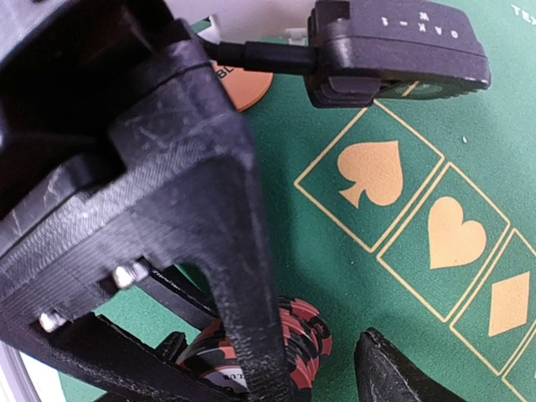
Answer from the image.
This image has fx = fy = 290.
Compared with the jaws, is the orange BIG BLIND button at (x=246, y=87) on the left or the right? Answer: left
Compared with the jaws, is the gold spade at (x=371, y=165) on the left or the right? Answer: right
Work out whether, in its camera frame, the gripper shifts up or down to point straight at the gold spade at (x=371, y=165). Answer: up
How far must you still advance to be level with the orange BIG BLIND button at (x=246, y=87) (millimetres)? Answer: 77 mm
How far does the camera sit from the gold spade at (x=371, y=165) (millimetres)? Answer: 114 mm
